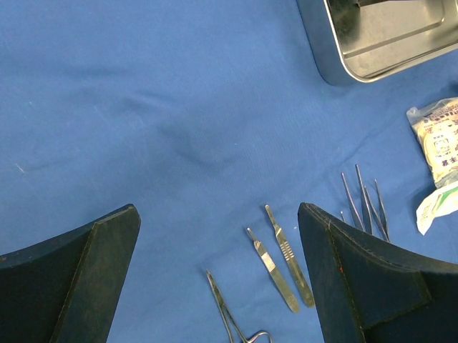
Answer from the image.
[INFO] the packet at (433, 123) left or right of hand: Right
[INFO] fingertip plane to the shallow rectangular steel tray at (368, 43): 23 cm
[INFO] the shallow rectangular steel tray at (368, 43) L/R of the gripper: Right
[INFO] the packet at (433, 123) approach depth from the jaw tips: 16 cm
